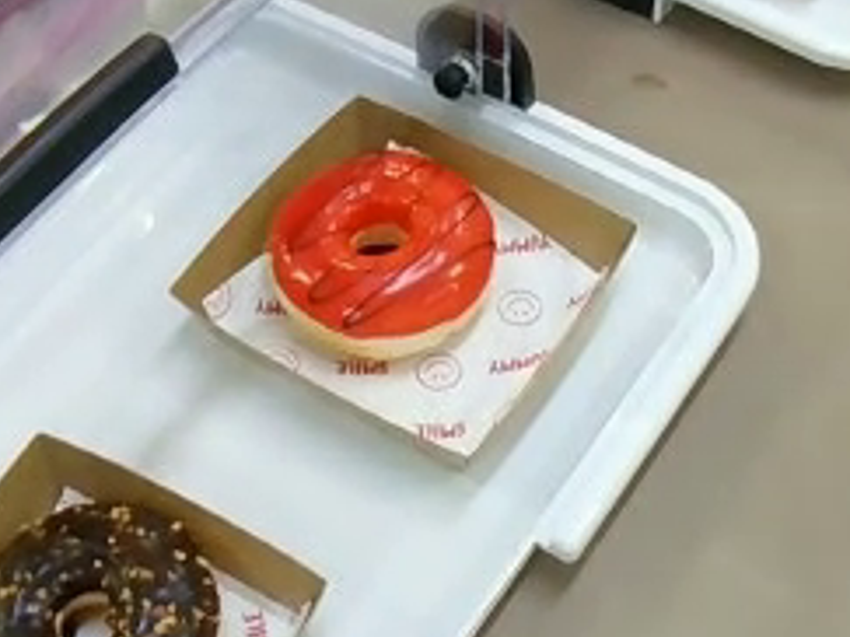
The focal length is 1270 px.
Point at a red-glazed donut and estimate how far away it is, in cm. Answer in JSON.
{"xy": [383, 243], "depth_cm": 50.2}
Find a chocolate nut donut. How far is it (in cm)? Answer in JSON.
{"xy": [96, 614], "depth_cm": 41.9}
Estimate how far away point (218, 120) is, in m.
0.57
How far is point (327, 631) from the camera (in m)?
0.45
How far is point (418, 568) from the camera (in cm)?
45.9
